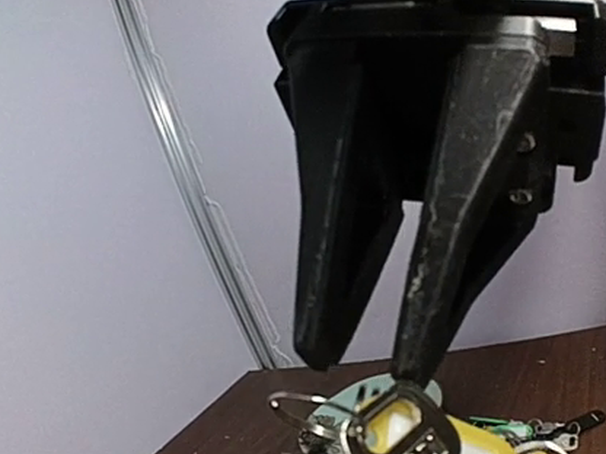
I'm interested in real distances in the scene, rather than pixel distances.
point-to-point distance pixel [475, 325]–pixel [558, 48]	26in
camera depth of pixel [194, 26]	33in
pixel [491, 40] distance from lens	4in
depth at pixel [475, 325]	28in
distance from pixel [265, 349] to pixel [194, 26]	26in
